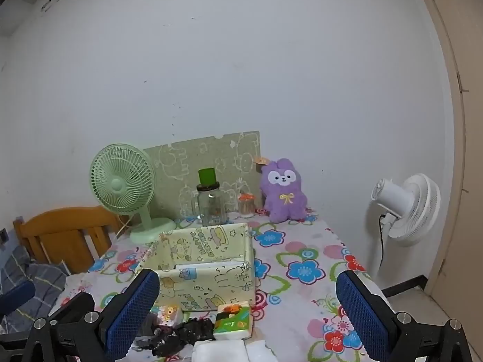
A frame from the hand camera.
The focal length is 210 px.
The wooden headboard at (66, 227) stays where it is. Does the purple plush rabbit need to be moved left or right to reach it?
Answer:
Left.
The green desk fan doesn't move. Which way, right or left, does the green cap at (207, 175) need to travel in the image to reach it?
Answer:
Left.
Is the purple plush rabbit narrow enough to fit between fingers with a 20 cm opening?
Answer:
Yes.
